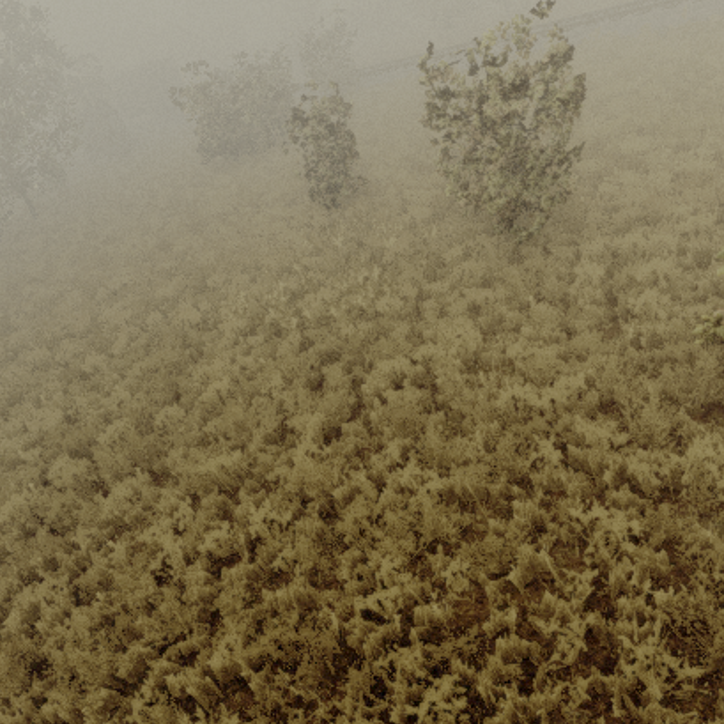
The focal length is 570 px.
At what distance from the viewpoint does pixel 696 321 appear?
7.93 metres

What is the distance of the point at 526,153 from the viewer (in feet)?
33.4

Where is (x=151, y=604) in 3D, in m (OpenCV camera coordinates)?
(-2.67, 3.06, 6.94)

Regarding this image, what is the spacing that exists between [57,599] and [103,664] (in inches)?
61.1

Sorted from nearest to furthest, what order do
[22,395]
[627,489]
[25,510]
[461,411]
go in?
[627,489]
[461,411]
[25,510]
[22,395]

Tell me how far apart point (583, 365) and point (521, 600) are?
3414 mm

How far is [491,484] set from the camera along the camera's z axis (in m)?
6.96

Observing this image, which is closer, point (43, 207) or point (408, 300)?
point (408, 300)

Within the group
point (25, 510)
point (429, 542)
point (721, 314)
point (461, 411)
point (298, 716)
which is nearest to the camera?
point (298, 716)

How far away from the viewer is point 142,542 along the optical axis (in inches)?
318

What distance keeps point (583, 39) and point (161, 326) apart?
20430 millimetres

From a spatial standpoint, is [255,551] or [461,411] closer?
[255,551]

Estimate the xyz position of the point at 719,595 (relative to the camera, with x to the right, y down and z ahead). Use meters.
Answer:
(3.08, 2.03, 5.11)

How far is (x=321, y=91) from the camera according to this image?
1313 inches

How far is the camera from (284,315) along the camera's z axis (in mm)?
11553

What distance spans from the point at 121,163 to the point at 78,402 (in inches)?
1369

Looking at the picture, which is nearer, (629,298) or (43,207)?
(629,298)

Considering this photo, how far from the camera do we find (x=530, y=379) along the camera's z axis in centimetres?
848

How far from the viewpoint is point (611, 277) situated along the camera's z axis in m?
10.1

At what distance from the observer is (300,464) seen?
7.57m
